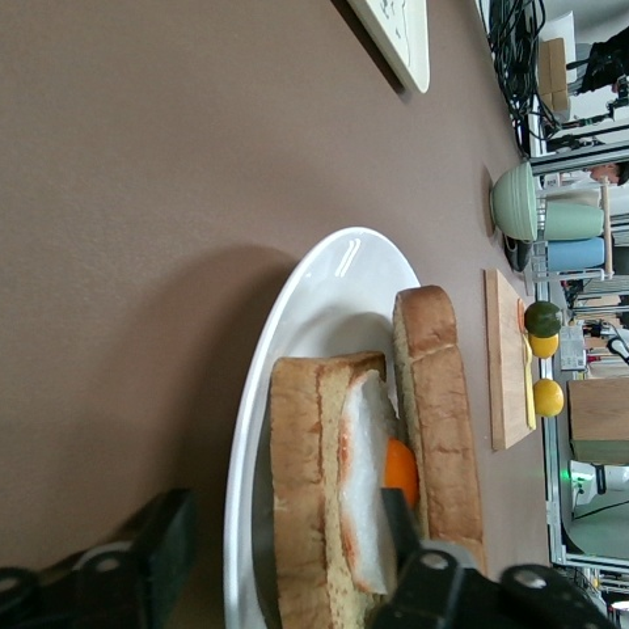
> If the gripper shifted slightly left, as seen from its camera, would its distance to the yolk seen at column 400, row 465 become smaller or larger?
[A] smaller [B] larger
[B]
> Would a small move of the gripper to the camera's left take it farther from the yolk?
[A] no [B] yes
[B]
